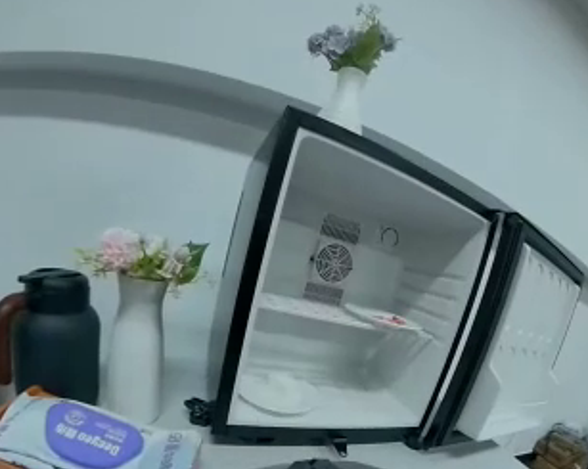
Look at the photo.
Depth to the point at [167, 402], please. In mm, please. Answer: roughly 445 millimeters
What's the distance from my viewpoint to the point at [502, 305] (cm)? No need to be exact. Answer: roughly 43 centimeters
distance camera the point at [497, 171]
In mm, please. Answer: roughly 1023 millimeters
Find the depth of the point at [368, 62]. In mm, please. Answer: roughly 567 millimeters
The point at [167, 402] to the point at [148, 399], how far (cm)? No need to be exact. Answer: roughly 9 centimeters
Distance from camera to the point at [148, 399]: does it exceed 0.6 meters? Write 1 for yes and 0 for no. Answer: 0
